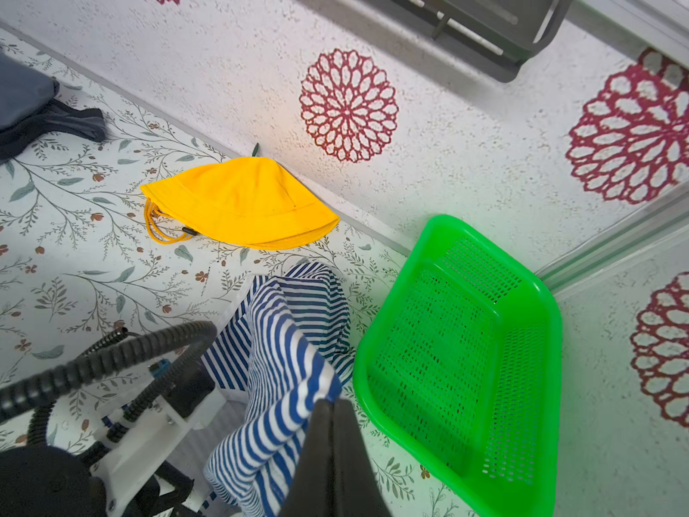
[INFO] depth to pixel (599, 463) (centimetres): 37.1
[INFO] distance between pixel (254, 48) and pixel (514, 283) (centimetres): 58.9
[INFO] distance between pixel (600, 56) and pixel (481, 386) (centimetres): 44.6
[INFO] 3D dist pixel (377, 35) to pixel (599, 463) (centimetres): 58.5
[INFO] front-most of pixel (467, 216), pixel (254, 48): pixel (254, 48)
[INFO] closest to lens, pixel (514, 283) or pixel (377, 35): pixel (377, 35)
